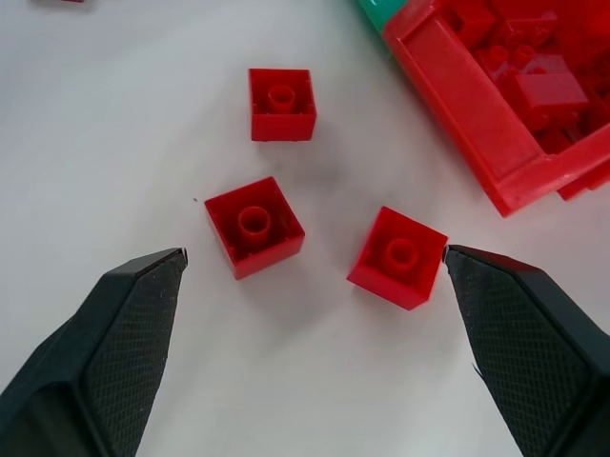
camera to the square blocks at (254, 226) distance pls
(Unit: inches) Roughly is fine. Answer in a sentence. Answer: From the viewpoint of this photo, the square blocks at (254, 226) is 6 in away.
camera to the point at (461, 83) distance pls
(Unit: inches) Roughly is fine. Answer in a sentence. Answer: From the viewpoint of this photo, the point at (461, 83) is 7 in away.
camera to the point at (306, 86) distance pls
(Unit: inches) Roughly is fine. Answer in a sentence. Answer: From the viewpoint of this photo, the point at (306, 86) is 7 in away.
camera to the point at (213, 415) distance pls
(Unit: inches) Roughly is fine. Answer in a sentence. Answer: From the viewpoint of this photo, the point at (213, 415) is 5 in away.
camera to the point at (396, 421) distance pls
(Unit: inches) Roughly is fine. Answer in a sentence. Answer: From the viewpoint of this photo, the point at (396, 421) is 6 in away.
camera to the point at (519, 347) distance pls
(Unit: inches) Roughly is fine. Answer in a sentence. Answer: From the viewpoint of this photo, the point at (519, 347) is 3 in away.
